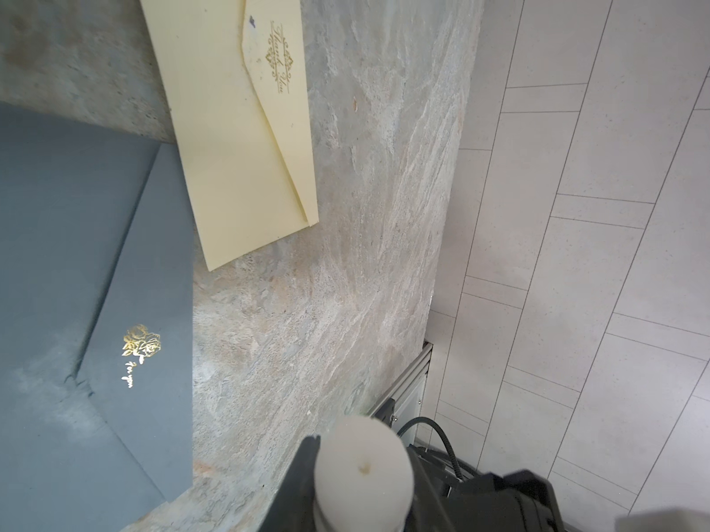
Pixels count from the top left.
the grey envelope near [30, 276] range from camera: 123 mm.
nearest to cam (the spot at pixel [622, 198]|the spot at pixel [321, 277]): The spot at pixel [321, 277].
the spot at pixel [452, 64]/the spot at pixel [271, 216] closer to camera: The spot at pixel [271, 216].
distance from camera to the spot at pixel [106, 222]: 142 mm.
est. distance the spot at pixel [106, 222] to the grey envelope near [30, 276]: 35 mm.
